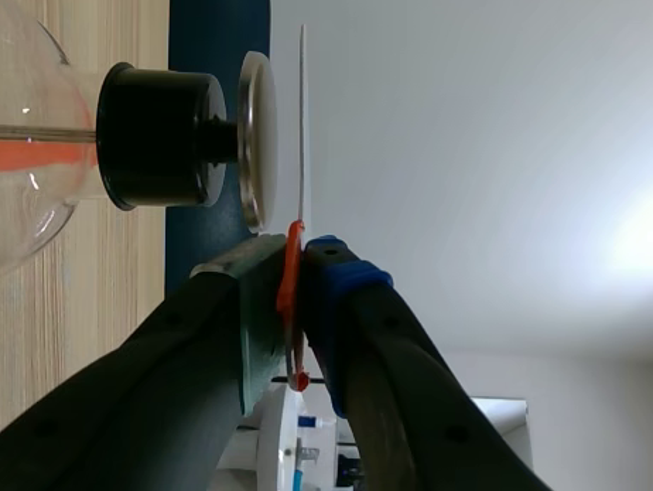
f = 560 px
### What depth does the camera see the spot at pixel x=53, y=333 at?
It's about 1.2 ft away.

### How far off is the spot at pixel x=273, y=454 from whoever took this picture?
About 7.1 ft from the camera.

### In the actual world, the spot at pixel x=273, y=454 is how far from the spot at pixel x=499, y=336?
~3.4 ft

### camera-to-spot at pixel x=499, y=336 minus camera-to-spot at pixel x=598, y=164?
About 3.2 ft further away.

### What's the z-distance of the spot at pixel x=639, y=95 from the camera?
About 3.8 ft from the camera.

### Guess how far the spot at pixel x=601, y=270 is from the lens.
Roughly 5.9 ft.

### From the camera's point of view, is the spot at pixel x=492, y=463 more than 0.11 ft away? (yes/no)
Yes.

